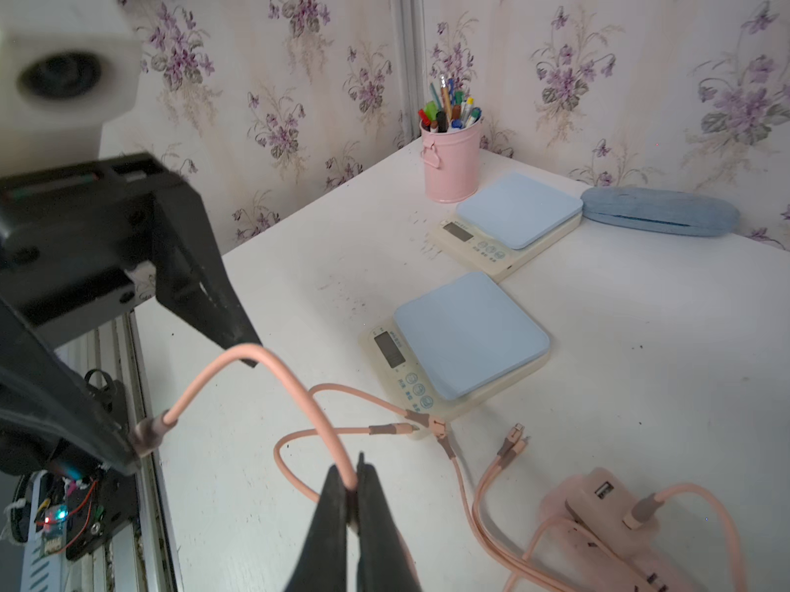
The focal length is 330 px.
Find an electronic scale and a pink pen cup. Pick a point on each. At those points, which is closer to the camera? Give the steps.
Electronic scale: at (514, 218), depth ≈ 46.1 cm
Pink pen cup: at (452, 151), depth ≈ 50.9 cm
Compare the depths: 46.1 < 50.9
Closer: electronic scale
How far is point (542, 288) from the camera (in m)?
0.417
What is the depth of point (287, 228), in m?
0.641
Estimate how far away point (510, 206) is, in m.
0.479
